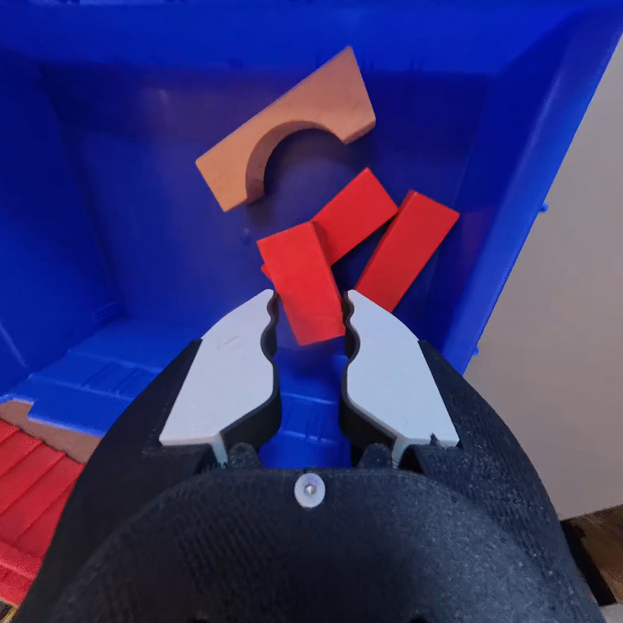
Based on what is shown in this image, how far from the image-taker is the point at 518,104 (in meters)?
0.106

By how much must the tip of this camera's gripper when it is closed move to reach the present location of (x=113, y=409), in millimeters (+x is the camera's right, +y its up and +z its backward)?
(-127, -72, -24)

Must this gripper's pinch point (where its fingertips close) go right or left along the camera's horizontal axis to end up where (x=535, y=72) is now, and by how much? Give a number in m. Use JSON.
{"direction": "right", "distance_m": 0.085}

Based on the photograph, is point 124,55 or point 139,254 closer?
point 124,55

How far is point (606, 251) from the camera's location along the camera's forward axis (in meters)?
0.151

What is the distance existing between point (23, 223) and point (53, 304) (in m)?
0.056

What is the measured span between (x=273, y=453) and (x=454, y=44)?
8.36 inches

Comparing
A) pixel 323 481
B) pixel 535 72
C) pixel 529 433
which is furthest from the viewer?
pixel 529 433

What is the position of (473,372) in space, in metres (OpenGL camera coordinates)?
(0.127, -0.048, -0.206)

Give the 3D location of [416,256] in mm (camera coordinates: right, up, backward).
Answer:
(62, 33, -154)

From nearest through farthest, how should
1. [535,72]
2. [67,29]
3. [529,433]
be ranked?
[535,72]
[67,29]
[529,433]

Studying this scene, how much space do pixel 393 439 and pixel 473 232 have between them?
113mm

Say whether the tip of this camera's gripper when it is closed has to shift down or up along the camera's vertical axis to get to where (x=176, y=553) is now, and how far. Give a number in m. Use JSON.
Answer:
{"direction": "down", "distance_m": 0.048}

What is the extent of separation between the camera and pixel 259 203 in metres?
0.174

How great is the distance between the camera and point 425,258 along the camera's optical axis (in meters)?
0.154

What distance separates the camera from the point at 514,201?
10.8cm

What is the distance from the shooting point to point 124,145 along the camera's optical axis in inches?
6.81

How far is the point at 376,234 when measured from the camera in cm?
16.8

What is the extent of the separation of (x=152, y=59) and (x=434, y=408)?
0.703ft

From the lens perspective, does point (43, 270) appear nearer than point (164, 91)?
No

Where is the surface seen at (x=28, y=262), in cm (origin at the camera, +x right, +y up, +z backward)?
(-18.7, 3.2, -17.3)

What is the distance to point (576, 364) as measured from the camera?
18.6 cm

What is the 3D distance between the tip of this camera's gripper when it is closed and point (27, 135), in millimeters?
203

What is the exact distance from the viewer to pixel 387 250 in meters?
0.155

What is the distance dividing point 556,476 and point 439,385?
27.7 centimetres

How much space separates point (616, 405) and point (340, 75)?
28.6cm

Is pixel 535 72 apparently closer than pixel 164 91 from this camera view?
Yes
